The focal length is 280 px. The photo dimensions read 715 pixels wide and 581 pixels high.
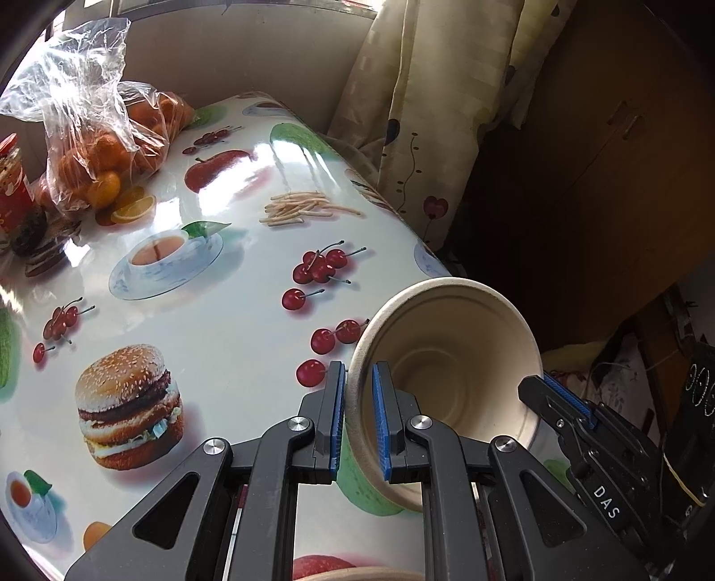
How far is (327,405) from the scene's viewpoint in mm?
89

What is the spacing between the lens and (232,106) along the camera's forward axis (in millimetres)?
322

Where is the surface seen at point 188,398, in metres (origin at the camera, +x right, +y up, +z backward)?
(-0.109, -0.064, -0.147)

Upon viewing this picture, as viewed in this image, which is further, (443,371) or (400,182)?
(400,182)

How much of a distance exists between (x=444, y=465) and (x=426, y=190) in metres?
0.43

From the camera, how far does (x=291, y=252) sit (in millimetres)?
223

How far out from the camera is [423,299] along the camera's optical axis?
15.1 centimetres

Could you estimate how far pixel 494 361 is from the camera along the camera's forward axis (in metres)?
0.17

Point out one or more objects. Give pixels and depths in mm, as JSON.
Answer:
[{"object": "beige paper bowl", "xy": [447, 358], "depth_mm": 178}, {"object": "table", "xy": [224, 313], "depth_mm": 184}, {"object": "curtain", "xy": [425, 90], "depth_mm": 297}]

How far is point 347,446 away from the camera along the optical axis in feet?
0.53

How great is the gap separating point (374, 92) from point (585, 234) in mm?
646

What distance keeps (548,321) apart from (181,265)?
926 mm

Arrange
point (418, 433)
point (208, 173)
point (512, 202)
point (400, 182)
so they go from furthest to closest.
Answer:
point (512, 202)
point (400, 182)
point (208, 173)
point (418, 433)

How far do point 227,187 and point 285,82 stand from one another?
355 millimetres

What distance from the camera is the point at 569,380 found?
2.097ft

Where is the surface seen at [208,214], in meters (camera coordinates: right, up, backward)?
(-0.137, 0.080, -0.222)

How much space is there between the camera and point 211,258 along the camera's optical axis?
0.20 m

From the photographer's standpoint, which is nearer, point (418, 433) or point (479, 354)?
point (418, 433)
